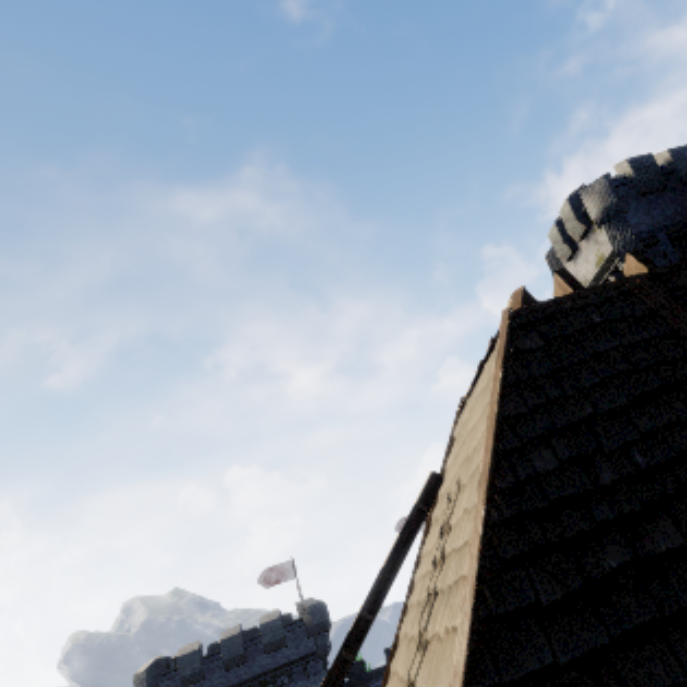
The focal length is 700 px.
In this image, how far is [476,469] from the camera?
229 inches

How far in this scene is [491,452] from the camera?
16.4 ft

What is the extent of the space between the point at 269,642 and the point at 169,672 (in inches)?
244

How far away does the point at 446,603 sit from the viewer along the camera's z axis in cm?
544

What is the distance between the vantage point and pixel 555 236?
32.9m

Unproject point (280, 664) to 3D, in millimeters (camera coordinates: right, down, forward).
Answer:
(-3313, 19906, 49614)

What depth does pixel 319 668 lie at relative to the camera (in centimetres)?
5000

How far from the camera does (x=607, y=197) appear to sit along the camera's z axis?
92.2 ft

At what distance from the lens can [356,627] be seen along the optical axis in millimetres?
6573

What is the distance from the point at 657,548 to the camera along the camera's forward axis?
421 cm

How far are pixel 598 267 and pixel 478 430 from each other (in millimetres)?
26770

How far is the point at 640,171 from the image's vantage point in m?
28.3

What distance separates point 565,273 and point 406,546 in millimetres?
3023

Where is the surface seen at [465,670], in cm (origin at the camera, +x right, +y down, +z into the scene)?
(68, 168, 389)

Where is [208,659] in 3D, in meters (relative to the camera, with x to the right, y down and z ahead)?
(-7.77, 19.39, 49.94)
